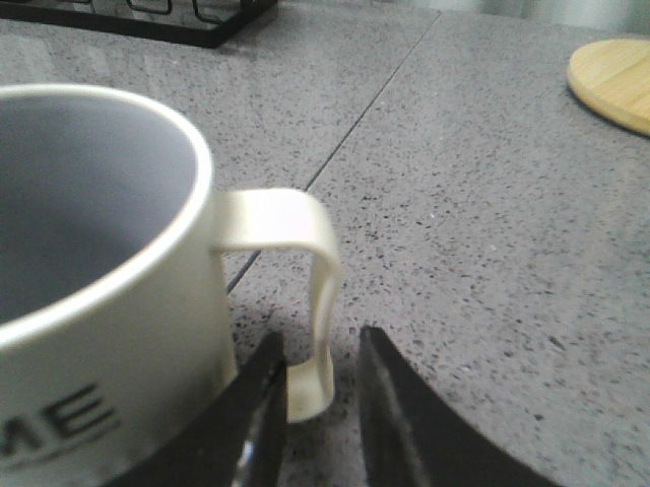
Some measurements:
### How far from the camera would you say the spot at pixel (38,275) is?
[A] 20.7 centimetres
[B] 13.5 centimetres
B

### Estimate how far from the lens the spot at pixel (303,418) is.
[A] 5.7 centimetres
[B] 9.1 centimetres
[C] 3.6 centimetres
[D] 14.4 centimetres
D

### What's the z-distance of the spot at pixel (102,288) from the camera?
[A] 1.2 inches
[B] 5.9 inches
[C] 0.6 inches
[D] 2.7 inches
D

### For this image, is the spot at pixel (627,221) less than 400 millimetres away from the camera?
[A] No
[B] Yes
B

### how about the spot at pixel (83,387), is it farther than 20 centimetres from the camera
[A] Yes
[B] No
B

